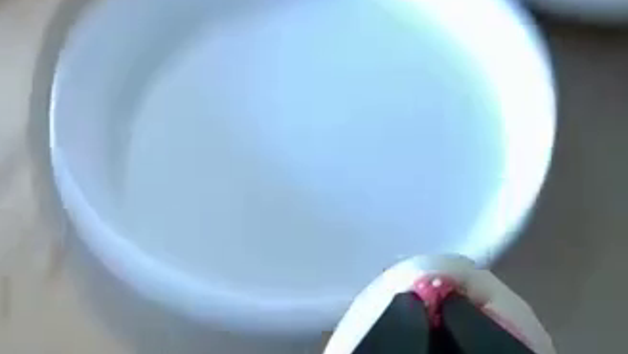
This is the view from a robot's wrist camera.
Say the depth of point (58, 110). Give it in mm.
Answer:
about 256 millimetres
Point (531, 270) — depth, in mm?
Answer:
about 239 millimetres
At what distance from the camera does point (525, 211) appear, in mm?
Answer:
about 230 millimetres
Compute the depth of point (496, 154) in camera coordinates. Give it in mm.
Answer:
about 260 millimetres
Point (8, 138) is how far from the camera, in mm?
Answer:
about 283 millimetres
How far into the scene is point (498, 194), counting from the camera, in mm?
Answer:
about 248 millimetres
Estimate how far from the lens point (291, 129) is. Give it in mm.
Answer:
about 277 millimetres
